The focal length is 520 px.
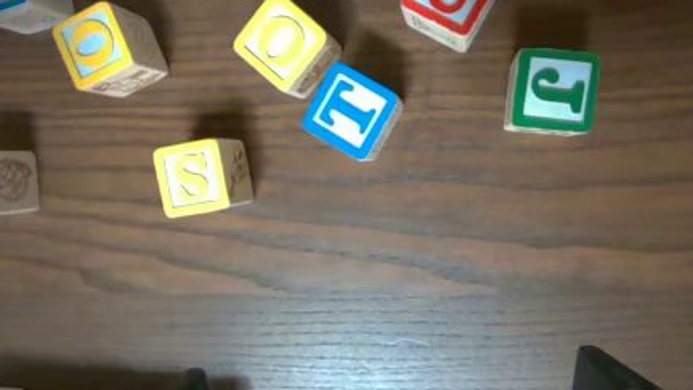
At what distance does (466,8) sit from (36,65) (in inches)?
8.38

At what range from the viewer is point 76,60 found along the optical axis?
0.232m

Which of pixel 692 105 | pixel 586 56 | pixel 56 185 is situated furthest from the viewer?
pixel 56 185

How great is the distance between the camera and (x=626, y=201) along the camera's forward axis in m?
0.219

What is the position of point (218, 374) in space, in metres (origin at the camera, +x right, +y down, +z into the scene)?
(-0.064, 0.090, 0.262)

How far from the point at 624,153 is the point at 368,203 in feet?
0.375

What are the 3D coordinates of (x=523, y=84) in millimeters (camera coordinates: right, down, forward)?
(68, -42, 196)

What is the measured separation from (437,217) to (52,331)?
0.689 ft

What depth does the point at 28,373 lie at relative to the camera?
284 mm

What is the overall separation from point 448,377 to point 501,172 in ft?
0.324

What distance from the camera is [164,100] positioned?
25.7 cm

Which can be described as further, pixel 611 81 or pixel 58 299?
pixel 58 299

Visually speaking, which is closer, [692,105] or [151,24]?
[692,105]

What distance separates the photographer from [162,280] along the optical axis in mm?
264

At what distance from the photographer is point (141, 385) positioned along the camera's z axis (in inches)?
10.67

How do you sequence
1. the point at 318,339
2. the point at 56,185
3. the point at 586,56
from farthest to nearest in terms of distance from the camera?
the point at 56,185 > the point at 318,339 > the point at 586,56

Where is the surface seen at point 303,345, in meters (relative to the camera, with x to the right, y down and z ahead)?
(-0.020, 0.073, 0.252)

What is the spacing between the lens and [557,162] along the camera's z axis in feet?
0.733

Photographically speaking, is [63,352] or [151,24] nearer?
[151,24]

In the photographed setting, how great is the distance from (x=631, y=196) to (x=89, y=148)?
257 mm

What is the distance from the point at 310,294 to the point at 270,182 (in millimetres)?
57

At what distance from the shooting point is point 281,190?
0.249 metres

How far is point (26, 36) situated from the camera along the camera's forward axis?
270 mm
